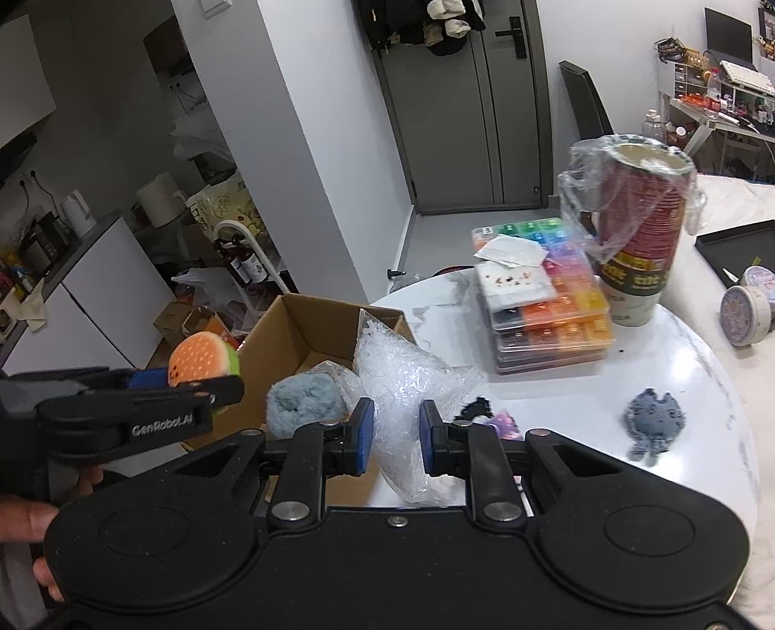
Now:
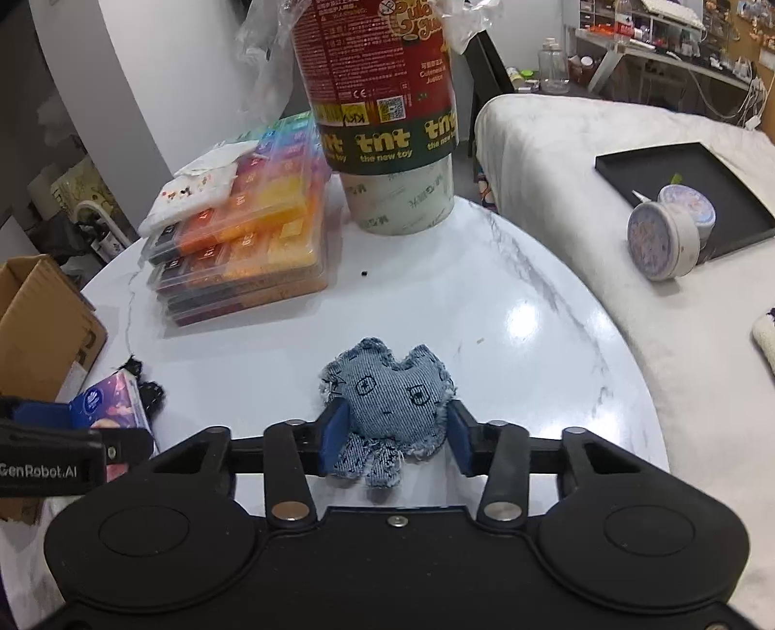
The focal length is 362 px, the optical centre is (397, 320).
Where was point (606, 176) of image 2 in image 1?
[704, 254]
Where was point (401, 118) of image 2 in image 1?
[659, 269]
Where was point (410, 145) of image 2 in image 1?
[657, 283]
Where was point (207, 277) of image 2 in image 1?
[546, 349]
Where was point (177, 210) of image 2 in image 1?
[519, 297]
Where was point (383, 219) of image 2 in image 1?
[627, 317]
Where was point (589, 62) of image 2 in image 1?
[683, 132]
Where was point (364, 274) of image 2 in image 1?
[621, 351]
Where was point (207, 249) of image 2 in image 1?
[544, 329]
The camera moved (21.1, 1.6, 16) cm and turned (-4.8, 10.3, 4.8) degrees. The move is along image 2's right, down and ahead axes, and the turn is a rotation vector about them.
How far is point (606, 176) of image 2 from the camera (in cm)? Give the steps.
Same point in image 1: (704, 254)
Lens distortion: too large to triangulate
Depth by eye ≈ 67.9 cm
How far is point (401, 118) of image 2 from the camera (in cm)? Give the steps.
Same point in image 1: (659, 269)
Lens distortion: too large to triangulate
Depth by eye ≈ 18.9 cm
